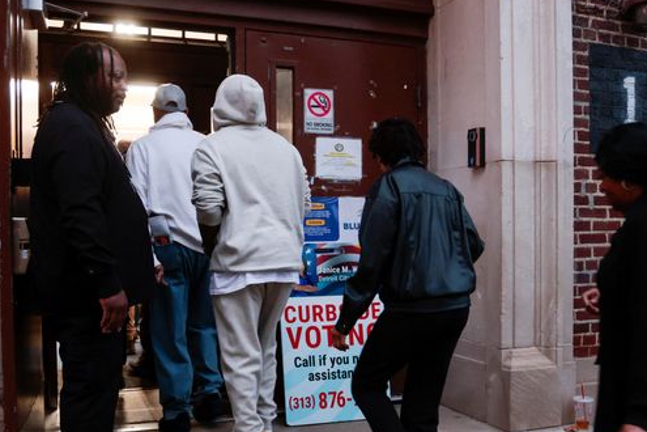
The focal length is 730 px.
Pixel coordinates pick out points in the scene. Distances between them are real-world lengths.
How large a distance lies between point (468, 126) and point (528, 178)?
0.57 metres

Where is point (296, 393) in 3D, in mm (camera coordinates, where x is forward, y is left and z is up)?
(4649, 175, -1142)

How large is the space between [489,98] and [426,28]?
956 mm

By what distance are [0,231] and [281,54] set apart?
2.41 m

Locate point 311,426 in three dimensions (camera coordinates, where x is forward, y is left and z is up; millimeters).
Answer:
(4632, 75, -1351)

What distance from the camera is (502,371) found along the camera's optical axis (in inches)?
181

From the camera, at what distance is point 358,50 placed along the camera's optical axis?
5.15 m

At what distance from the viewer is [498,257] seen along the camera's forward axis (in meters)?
4.67

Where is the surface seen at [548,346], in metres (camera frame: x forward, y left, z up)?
(4.70, -1.48, -0.86)

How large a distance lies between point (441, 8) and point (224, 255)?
2701mm

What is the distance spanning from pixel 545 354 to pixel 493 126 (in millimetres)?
1533

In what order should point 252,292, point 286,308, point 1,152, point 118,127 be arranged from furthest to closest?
point 118,127
point 286,308
point 252,292
point 1,152

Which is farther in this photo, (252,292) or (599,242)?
(599,242)

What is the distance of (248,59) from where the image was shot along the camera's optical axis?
15.9 ft

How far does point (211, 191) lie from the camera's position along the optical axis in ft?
12.1

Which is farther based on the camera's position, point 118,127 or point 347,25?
point 118,127

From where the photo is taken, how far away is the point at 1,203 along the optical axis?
314cm

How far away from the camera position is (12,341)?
3.12m

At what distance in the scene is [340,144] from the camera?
5035mm

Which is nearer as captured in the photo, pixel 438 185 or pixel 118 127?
pixel 438 185

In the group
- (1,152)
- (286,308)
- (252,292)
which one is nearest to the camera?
(1,152)

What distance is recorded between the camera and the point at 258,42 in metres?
4.88

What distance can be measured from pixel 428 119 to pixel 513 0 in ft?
3.37
